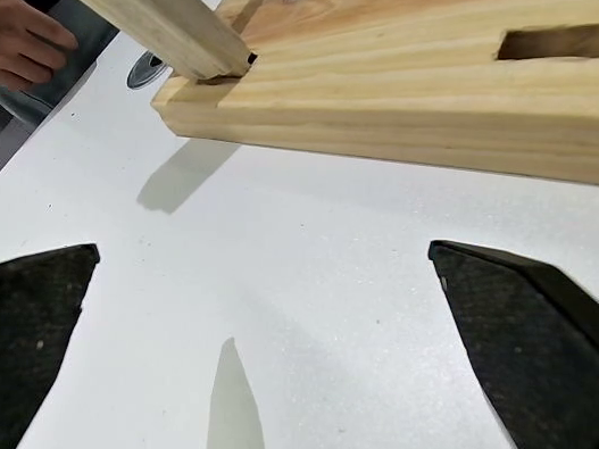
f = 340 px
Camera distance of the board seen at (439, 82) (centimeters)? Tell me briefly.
About 12 centimetres.
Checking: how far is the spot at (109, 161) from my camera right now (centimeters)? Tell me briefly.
Estimated at 26 centimetres.
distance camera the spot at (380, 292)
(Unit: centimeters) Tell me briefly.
Somewhere near 12 centimetres.
